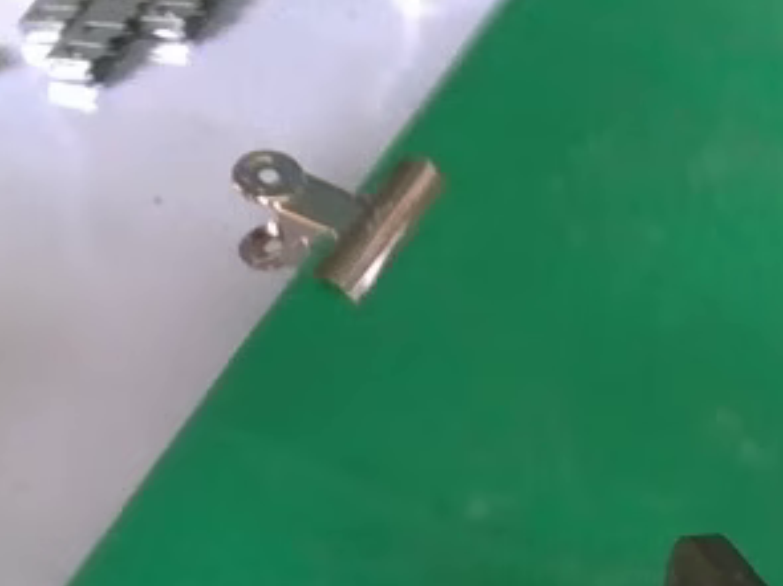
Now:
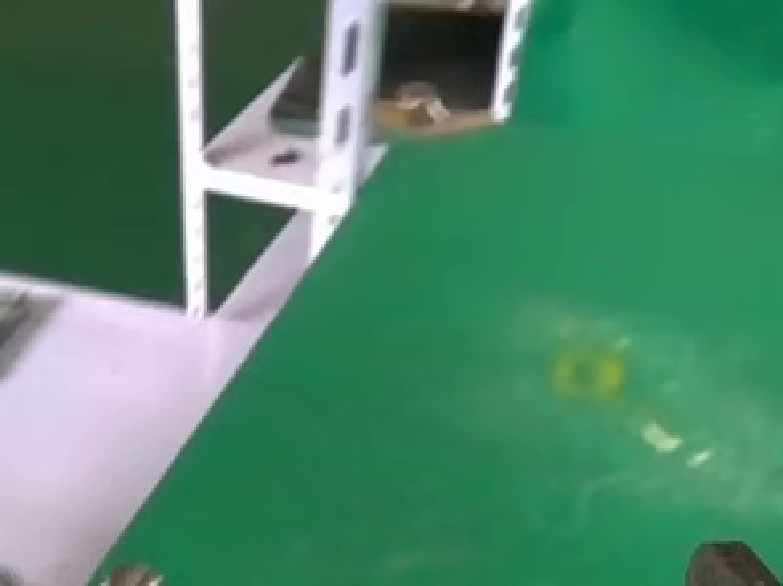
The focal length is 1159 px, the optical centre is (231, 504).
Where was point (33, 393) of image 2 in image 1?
[264, 40]
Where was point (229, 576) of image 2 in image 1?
[524, 172]
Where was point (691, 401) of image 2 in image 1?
out of view
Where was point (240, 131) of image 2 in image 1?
out of view
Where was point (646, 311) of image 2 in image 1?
out of view
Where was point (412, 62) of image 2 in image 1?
out of view
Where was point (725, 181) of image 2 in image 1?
out of view
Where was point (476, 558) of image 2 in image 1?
out of view
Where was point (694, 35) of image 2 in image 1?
out of view
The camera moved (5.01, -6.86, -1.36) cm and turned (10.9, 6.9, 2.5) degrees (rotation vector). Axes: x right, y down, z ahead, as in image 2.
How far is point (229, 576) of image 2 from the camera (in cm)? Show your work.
In image 1: (524, 172)
Lens distortion: small
With the camera's turn undone = (524, 172) rotated by (-10.9, -6.9, -2.5) degrees = (362, 397)
Parallax in y = 397 - 576 = -179 px
Pixels from centre = 397 - 504 = -107 px
Depth = (focal length × move down - pixels from centre × move ahead) / parallax = (1159 × (-6.86) - (-107) × (-1.36)) / (-179) = (-7950.74 - 145.52) / (-179) = -8096.26 / (-179) = 45.2 cm
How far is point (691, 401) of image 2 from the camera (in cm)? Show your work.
In image 1: out of view, so can't triangulate
Depth ≈ 53.2 cm
